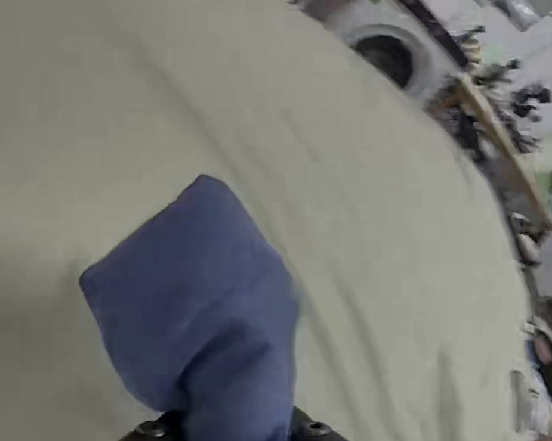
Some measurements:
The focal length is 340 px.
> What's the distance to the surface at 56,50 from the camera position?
It's about 27.6 cm away.
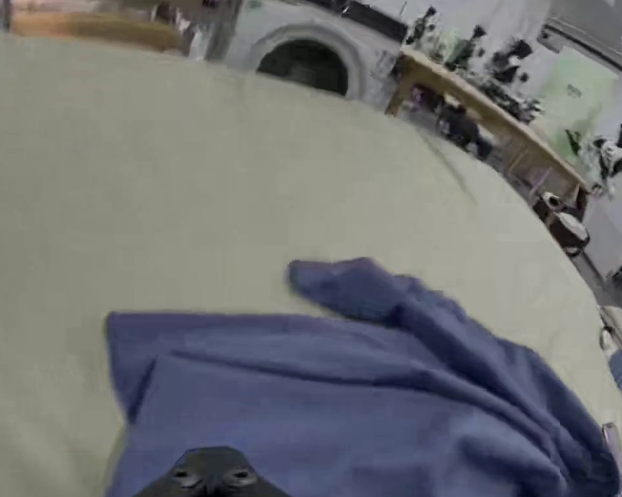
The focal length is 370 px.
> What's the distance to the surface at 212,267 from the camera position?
It's about 29.1 cm away.
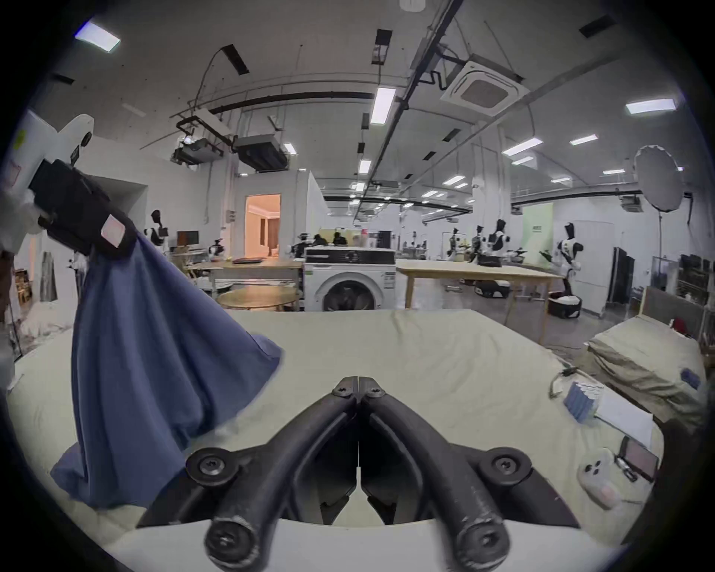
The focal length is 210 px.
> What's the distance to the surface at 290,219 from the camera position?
It's about 591.7 cm away.
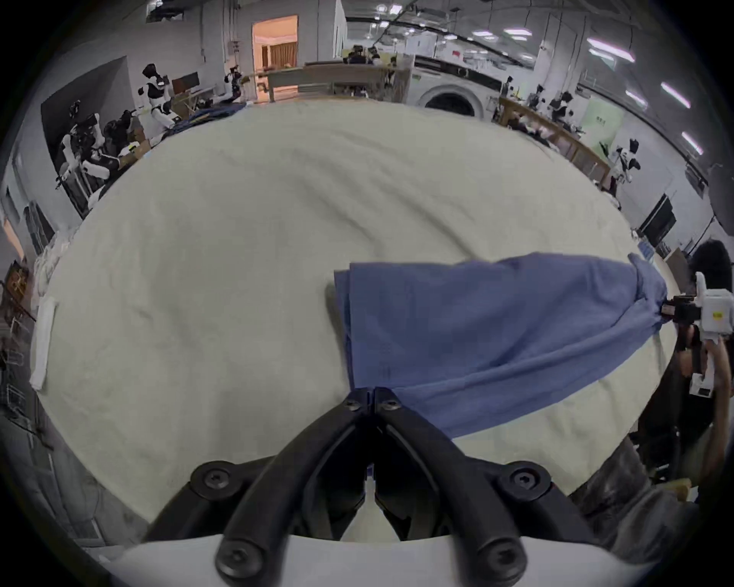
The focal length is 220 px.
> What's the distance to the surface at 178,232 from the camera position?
It's about 19.0 cm away.
